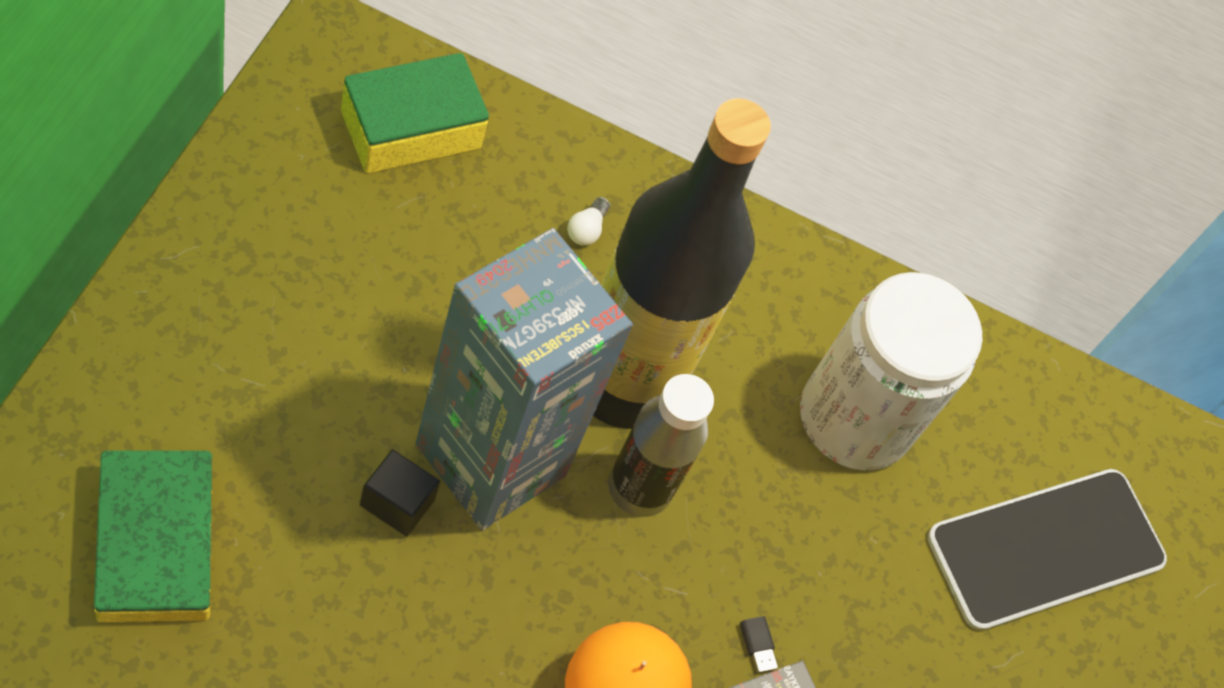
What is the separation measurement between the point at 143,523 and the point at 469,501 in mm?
196

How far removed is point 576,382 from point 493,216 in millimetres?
273

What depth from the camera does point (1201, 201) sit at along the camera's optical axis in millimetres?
2472

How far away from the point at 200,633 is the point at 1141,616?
2.001 feet

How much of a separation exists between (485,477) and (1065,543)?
0.402m

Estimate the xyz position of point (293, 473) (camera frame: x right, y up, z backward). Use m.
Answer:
(-0.199, -0.081, -1.125)

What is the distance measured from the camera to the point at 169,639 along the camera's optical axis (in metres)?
1.061

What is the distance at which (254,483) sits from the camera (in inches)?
43.98

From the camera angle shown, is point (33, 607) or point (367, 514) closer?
point (33, 607)

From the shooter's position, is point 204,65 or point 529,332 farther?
point 204,65

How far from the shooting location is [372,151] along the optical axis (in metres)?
1.213

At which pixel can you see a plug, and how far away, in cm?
(759, 643), 112.5 cm

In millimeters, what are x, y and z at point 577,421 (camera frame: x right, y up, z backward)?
(-21, -46, -1068)

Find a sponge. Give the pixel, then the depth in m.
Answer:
(414, 112), 1.220 m

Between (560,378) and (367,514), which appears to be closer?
(560,378)

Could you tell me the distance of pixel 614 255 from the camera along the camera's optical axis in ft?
3.518

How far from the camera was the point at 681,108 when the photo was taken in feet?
7.772

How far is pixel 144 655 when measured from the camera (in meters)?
1.054

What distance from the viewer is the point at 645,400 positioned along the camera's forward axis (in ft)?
3.770
